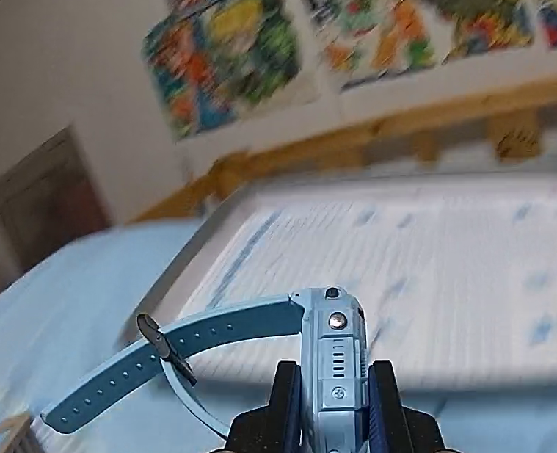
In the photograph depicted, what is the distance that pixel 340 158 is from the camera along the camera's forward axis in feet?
3.728

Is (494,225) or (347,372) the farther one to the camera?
(494,225)

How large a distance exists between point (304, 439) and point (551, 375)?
14.8 cm

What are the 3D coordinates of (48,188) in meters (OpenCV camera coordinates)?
(-0.999, -0.178, 1.774)

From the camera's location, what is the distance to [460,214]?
0.375 m

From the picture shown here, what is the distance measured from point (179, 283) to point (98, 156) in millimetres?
1340

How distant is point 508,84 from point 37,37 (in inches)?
64.06

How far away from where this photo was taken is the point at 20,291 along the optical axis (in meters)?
0.519

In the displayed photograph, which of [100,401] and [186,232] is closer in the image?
[100,401]

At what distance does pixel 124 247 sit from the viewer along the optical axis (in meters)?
0.473

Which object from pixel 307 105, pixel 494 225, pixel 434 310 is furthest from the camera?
pixel 307 105

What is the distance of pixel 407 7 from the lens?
95.6 cm

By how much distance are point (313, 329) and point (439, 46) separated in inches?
40.30

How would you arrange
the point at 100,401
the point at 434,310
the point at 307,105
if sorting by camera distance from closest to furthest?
1. the point at 100,401
2. the point at 434,310
3. the point at 307,105

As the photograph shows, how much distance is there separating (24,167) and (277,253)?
1826 millimetres

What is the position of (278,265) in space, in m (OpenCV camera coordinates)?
(0.000, 0.033, 0.390)

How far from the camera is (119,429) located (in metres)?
0.299

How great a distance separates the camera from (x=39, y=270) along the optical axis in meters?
0.549

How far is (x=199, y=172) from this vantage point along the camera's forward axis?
55.02 inches

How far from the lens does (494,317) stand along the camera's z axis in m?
0.263

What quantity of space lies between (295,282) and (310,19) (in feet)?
2.984

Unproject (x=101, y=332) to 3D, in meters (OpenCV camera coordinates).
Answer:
(-0.161, 0.091, 0.377)

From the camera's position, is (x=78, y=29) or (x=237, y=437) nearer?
(x=237, y=437)
